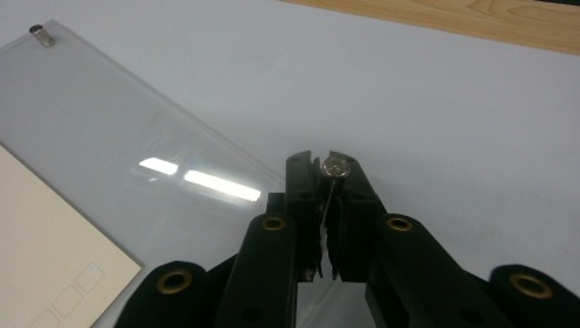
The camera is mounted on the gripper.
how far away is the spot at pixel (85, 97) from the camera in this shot Around 17.6 cm
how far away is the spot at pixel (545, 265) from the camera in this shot Around 12.1 cm
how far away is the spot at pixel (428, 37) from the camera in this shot Around 19.5 cm
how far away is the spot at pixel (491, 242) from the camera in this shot Around 12.6 cm
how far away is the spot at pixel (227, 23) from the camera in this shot Around 20.8 cm
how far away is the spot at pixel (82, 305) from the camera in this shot Around 11.8 cm
